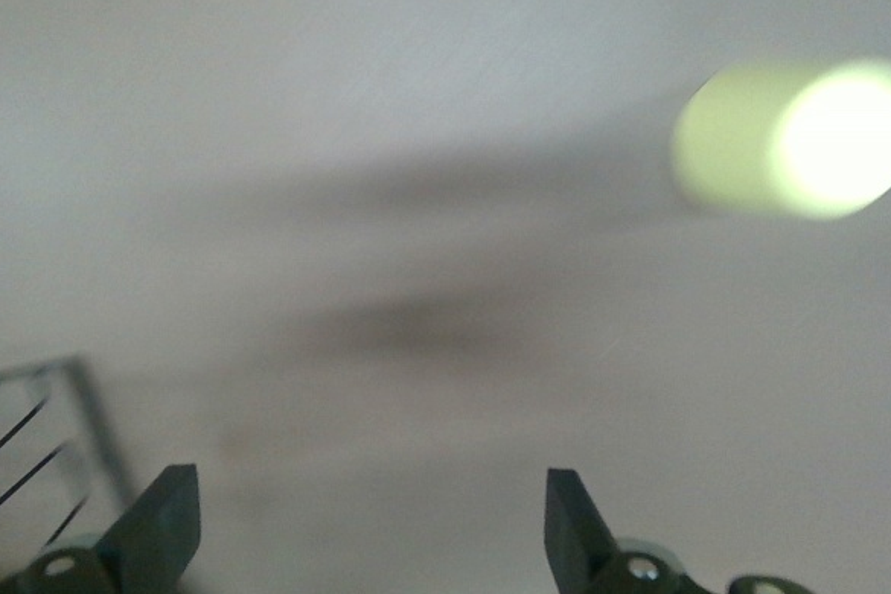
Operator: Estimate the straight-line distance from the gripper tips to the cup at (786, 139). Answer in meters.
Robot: Looks like 0.205 m.
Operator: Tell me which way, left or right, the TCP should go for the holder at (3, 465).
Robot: Left, as far as I can tell.
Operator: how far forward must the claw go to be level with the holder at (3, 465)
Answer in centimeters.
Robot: Approximately 21.5 cm.
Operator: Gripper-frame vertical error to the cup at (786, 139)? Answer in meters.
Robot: The gripper's vertical error to the cup at (786, 139), expressed in its own frame, is 0.102 m up.
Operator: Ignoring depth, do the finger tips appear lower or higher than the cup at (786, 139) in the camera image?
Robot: The finger tips are lower in the camera image.
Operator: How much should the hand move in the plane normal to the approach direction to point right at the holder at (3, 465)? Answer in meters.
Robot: It's 0.261 m left and 0.097 m down in the gripper's frame.
